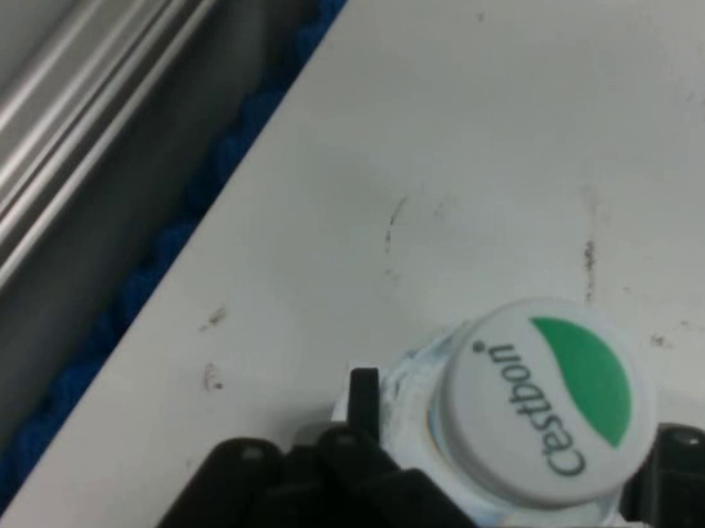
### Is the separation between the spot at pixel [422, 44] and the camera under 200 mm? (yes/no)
no

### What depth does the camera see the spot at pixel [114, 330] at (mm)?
It's about 682 mm away.

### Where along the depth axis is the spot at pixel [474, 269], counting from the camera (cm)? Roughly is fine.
It's roughly 47 cm from the lens.

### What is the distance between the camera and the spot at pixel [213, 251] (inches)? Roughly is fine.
Estimated at 19 in.

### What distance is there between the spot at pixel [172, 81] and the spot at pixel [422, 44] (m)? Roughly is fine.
Roughly 0.25 m in a straight line.

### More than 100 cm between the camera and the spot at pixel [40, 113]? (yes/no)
no

